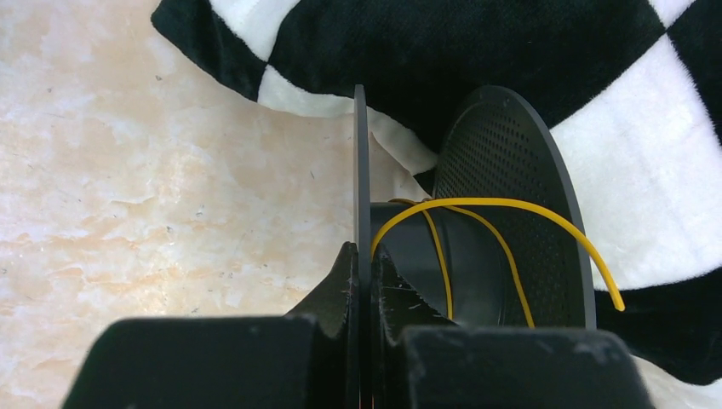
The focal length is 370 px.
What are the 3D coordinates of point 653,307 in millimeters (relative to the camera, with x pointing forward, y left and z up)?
(272, -214, -76)

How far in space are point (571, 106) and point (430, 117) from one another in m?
0.076

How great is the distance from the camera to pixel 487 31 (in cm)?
17.9

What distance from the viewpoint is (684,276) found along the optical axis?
240mm

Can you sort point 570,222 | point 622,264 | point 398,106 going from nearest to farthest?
point 570,222
point 398,106
point 622,264

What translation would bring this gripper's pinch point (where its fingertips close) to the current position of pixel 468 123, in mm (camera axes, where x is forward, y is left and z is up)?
(53, -56, 64)

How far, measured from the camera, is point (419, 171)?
28.6 cm

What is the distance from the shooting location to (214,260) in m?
0.291

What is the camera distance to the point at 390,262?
12.1cm

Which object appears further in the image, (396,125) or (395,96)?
(396,125)

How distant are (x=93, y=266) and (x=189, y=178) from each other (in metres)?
0.091

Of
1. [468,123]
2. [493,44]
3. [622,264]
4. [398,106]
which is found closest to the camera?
[493,44]

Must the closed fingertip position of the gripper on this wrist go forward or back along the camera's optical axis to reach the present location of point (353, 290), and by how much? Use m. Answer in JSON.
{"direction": "back", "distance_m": 0.051}

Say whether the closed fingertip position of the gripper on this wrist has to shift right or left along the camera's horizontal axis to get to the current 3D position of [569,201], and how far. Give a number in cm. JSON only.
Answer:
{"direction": "right", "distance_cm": 6.7}

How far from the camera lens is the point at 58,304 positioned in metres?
0.258

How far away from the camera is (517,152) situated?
153 millimetres

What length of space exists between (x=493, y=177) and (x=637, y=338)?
262mm

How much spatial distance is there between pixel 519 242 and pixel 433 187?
11.6 cm

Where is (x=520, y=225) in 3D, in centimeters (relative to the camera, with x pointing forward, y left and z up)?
(15.1, -6.3, -0.8)

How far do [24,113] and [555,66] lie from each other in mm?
316

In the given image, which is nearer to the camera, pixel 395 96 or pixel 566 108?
pixel 566 108

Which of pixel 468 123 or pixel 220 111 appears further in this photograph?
pixel 220 111

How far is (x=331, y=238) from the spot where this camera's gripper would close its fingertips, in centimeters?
17.8

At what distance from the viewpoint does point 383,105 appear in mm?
230

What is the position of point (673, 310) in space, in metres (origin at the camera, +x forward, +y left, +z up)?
(0.266, -0.224, -0.077)

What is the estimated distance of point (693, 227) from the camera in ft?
0.710

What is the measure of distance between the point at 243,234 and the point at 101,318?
4.62 inches
